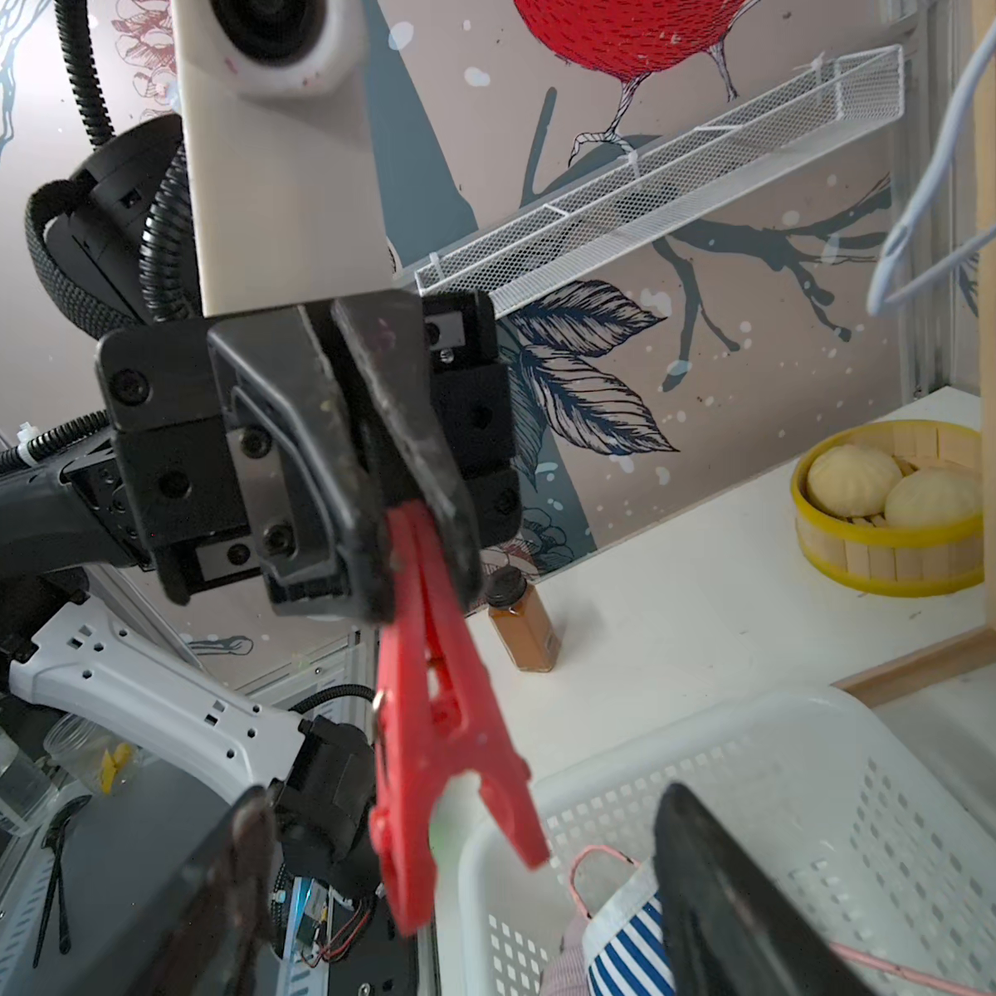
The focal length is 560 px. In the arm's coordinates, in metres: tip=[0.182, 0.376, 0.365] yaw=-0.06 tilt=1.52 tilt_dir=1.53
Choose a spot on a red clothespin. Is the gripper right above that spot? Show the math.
Red clothespin: at (443, 734)
Where the gripper would land: (463, 810)
Offset right in the image ~ 0.006 m, ignoring height (the point only appears left of the landing spot because of the viewpoint)
Offset up in the image ~ -0.006 m, ignoring height (the point only appears above the landing spot because of the viewpoint)
Image right, in the arm's axes = (cos(yaw), sin(yaw)) = (cos(-0.06), sin(-0.06)) = (0.998, -0.060)
Image up, in the arm's axes = (-sin(yaw), cos(yaw)) = (0.060, 0.998)
Move = offset right * image right + offset up * image up = 0.006 * (0.998, -0.060) + (-0.006) * (0.060, 0.998) = (0.006, -0.006) m
Target = tip + move = (0.182, 0.376) + (0.006, -0.006) = (0.188, 0.370) m
Distance to move = sqrt(0.006**2 + (-0.006)**2) = 0.008 m
Lined up (within 0.02 m)? 0.008 < 0.02, so yes
